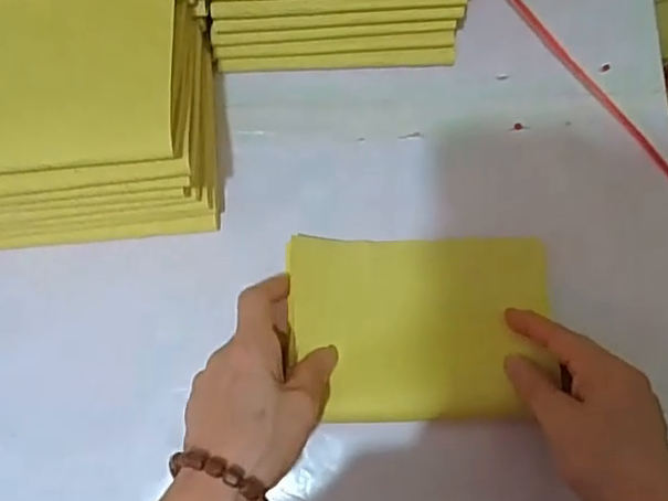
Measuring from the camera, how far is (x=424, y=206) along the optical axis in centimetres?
43.7

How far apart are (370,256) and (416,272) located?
0.031 m

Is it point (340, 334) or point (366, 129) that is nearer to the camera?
point (340, 334)

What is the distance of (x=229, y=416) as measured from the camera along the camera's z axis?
0.332m

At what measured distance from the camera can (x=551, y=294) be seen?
0.418 metres

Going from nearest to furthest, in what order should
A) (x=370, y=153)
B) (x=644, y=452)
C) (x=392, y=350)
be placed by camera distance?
1. (x=644, y=452)
2. (x=392, y=350)
3. (x=370, y=153)

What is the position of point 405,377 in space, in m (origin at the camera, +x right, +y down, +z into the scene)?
(0.043, 0.076, 0.397)

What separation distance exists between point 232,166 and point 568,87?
231mm

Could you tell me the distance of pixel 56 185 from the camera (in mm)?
366

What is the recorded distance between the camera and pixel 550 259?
426mm

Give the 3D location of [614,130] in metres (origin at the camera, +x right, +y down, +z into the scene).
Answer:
(0.184, -0.079, 0.439)

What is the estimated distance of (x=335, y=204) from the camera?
0.442 m

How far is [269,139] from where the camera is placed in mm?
451

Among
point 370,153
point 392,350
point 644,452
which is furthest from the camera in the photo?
point 370,153

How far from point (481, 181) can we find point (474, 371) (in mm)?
126

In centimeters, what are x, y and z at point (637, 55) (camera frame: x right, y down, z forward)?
(20.8, -13.4, 45.9)

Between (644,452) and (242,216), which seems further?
(242,216)

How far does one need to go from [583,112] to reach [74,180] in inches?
12.68

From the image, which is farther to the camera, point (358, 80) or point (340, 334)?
point (358, 80)

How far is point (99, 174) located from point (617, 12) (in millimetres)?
363

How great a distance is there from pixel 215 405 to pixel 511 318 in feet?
0.598

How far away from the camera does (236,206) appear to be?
17.37 inches

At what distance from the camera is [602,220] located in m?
0.431
